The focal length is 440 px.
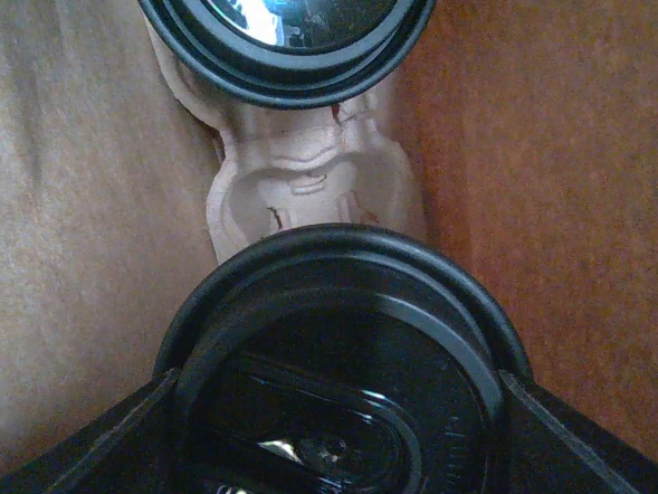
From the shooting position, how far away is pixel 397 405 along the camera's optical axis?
0.084 metres

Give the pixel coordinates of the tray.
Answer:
[307, 186]

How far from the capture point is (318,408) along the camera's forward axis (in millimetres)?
85

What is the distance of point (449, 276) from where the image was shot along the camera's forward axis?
97 millimetres

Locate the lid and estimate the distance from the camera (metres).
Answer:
(341,398), 0.085 metres

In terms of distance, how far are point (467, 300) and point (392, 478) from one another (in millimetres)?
40

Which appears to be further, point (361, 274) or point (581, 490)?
point (361, 274)

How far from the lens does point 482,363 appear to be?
8.0cm

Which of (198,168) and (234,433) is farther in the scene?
(198,168)

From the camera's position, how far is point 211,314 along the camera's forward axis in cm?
9.9

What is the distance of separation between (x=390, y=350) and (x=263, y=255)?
1.37 inches

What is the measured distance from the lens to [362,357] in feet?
0.274

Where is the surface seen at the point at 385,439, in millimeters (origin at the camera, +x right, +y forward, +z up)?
(11, 86, -38)

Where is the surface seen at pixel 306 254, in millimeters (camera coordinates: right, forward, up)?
(-5, 97, -2)

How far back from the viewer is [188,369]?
0.083m

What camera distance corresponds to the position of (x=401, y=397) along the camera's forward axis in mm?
84

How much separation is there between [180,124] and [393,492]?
0.660ft
